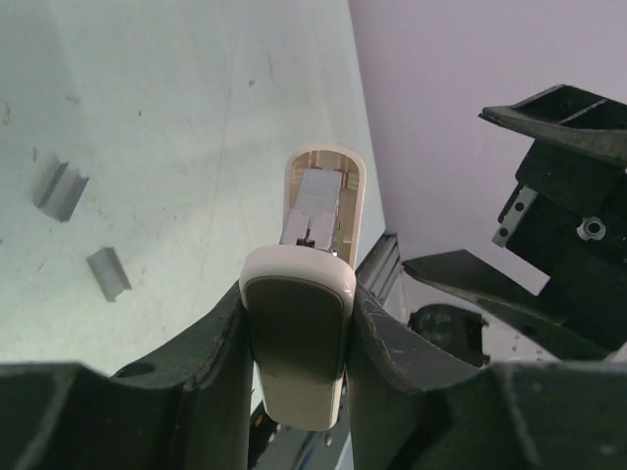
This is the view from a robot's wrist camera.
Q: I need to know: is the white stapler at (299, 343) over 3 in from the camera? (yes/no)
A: yes
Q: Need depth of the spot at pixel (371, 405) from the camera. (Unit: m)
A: about 0.089 m
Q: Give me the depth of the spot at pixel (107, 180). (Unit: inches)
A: about 8.7 in
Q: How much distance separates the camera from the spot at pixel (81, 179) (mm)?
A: about 208 mm
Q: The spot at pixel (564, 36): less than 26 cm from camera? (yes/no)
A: no
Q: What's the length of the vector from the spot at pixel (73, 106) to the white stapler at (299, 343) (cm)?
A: about 17.2 cm
